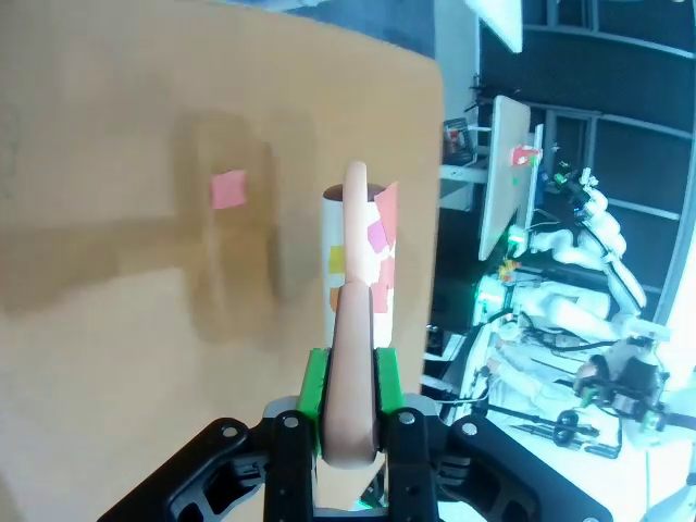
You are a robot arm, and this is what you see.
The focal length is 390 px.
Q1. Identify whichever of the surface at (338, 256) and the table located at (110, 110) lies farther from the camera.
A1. The surface at (338, 256) is farther.

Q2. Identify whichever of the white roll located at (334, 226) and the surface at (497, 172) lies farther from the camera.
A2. The surface at (497, 172) is farther.

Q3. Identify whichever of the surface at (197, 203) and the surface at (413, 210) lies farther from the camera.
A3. The surface at (413, 210) is farther.

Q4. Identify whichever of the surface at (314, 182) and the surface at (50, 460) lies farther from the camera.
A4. The surface at (314, 182) is farther.

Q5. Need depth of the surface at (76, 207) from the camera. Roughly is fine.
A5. I'd estimate 14 centimetres.

